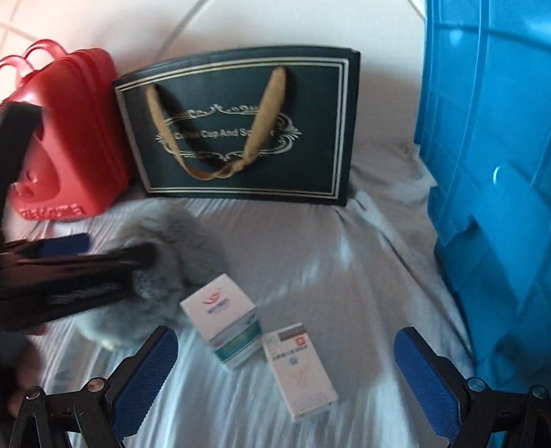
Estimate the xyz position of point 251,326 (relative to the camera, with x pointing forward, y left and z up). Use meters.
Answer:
(0.147, 0.015, -0.061)

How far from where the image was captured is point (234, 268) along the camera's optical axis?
0.765 ft

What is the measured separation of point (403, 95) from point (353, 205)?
24.0 centimetres

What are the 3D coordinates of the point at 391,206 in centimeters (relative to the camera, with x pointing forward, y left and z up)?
(28.4, -13.5, 2.2)

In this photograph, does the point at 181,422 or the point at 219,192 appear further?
the point at 219,192

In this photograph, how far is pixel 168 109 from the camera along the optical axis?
0.24 m

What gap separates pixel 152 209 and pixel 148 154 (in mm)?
124

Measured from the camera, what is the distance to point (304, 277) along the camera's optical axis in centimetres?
22.0

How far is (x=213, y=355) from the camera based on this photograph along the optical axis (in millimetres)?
172

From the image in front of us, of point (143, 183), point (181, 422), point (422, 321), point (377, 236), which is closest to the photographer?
point (181, 422)

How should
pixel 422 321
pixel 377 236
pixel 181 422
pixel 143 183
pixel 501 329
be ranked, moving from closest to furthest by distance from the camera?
pixel 501 329, pixel 181 422, pixel 422 321, pixel 377 236, pixel 143 183

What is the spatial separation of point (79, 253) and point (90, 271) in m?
0.11

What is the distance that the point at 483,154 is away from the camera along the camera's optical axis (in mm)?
99

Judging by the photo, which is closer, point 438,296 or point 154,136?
point 438,296

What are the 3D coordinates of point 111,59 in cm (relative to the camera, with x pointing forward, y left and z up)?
(24.3, 21.6, 22.2)

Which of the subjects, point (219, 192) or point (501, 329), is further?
point (219, 192)

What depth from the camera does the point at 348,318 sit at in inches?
7.18

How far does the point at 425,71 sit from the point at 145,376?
243 millimetres

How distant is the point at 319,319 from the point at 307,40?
36.4 centimetres

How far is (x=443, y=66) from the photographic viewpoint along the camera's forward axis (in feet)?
0.40

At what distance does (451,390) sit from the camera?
0.178 feet

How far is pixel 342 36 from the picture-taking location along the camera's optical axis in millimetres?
304

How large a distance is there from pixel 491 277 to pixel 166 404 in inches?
9.41
